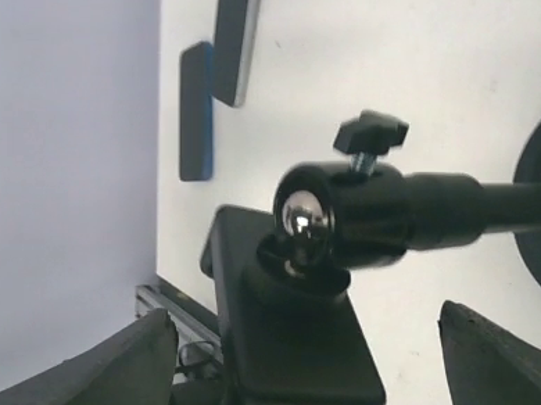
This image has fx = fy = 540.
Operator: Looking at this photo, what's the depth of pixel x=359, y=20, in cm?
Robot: 37.8 centimeters, roughly.
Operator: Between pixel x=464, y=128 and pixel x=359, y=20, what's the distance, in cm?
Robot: It comes to 12.4 centimeters.
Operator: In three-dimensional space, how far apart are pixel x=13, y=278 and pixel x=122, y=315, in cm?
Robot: I'd say 15.9 centimeters.
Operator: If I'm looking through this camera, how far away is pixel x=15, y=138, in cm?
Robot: I'd estimate 72.2 centimeters.
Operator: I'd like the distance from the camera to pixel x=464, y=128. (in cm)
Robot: 29.9 centimeters.
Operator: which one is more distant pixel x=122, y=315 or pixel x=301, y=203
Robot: I'd go with pixel x=122, y=315.
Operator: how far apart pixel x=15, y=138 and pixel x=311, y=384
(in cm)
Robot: It comes to 69.8 centimeters.
